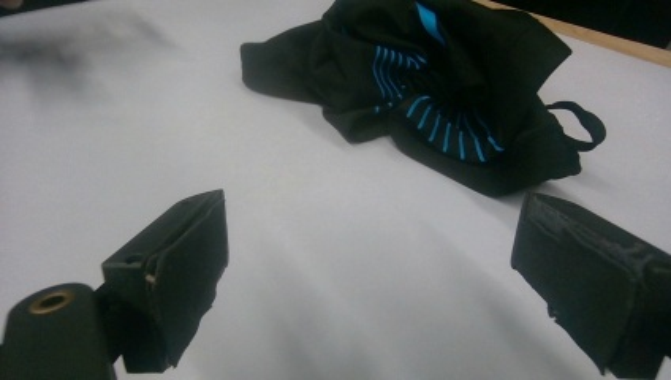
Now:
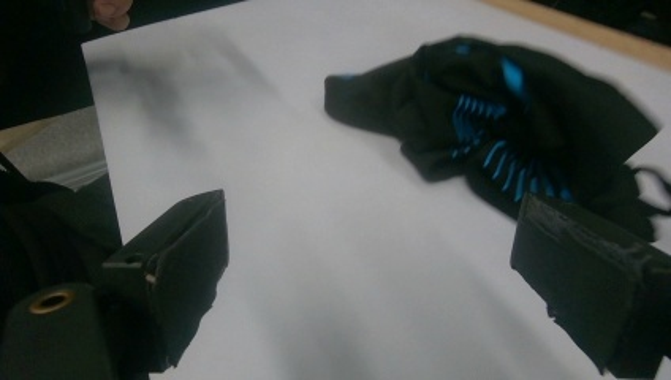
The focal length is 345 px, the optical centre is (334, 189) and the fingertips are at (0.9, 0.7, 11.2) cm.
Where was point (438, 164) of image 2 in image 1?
[362, 122]
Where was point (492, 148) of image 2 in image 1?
[416, 99]
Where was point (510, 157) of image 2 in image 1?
[434, 107]
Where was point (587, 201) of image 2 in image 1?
[512, 138]
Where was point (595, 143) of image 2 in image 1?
[510, 73]
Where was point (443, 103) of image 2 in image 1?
[361, 55]
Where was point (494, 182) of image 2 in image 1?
[419, 132]
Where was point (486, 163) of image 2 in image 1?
[410, 113]
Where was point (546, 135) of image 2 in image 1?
[464, 74]
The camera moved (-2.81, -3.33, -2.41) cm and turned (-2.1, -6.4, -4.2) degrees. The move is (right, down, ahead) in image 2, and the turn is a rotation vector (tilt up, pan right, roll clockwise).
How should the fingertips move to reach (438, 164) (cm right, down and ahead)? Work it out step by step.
Same point in image 1: (362, 122)
Lens distortion: small
Corrected for the turn = (362, 122) rotated by (2.1, 6.4, 4.2) degrees = (407, 111)
Shift in y = 111 - 164 = -53 px
Pixels from centre = 111 - 189 = -78 px
Depth = (focal length * move down - pixels from centre * move ahead) / shift = (345 * (-3.33) - (-78) * (-2.41)) / (-53) = (-1148.85 - 187.98) / (-53) = -1336.83 / (-53) = 25.2 cm
Right of the camera = (x - centre x) * depth / focal length = (438 - 334) * 25.2 / 345 = 7.6 cm
Down from the camera = (y - centre y) * depth / focal length = (164 - 189) * 25.2 / 345 = -1.8 cm
Offset = (right, down, depth) - fingertips = (7.6, -1.8, 25.2) - (0.9, 0.7, 11.2) = (6.7, -2.5, 14.0) cm
Is that point where the fingertips would close? no
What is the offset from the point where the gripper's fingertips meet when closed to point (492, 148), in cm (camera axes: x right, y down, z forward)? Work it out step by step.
Same point in image 1: (416, 99)
Lens distortion: small
Corrected for the turn = (416, 99) rotated by (2.1, 6.4, 4.2) degrees = (466, 90)
Shift in y = 90 - 148 = -58 px
Pixels from centre = 90 - 189 = -99 px
Depth = (focal length * move down - pixels from centre * move ahead) / shift = (345 * (-3.33) - (-99) * (-2.41)) / (-58) = (-1148.85 - 238.59) / (-58) = -1387.44 / (-58) = 23.9 cm
Right of the camera = (x - centre x) * depth / focal length = (492 - 334) * 23.9 / 345 = 10.9 cm
Down from the camera = (y - centre y) * depth / focal length = (148 - 189) * 23.9 / 345 = -2.8 cm
Offset = (right, down, depth) - fingertips = (10.9, -2.8, 23.9) - (0.9, 0.7, 11.2) = (10.0, -3.5, 12.7) cm
Is that point where the fingertips would close? no
